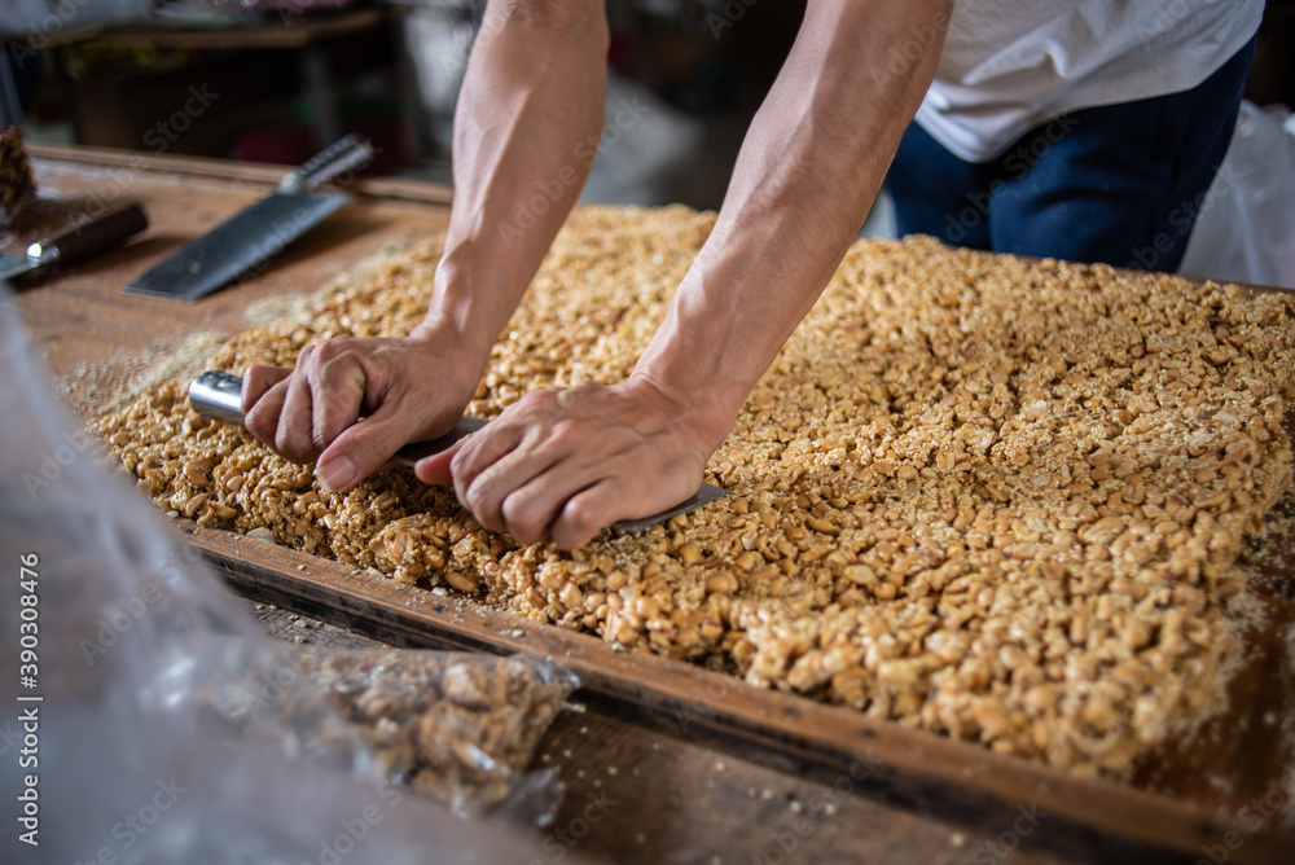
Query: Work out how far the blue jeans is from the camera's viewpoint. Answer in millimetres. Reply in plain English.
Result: Around 946 mm.
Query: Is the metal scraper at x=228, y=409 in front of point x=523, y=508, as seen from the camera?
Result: no
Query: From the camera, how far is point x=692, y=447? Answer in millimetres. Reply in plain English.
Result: I'd say 654 mm.
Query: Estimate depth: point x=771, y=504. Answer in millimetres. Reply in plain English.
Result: The depth is 661 mm.
